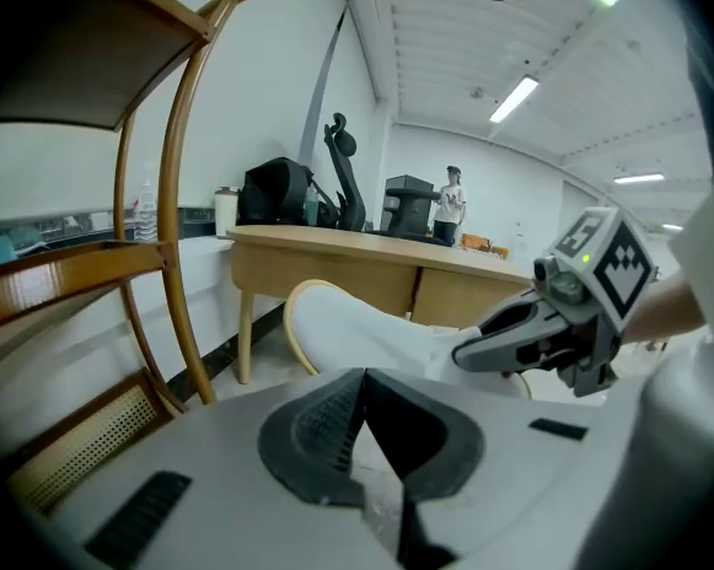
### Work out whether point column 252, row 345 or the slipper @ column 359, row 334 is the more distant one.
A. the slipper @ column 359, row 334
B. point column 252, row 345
B

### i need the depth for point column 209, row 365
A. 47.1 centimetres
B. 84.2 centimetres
A

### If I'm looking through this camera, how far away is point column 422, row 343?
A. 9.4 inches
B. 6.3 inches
B

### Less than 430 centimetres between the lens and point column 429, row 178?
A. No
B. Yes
B

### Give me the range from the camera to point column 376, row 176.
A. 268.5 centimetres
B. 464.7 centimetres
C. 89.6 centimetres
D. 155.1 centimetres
A

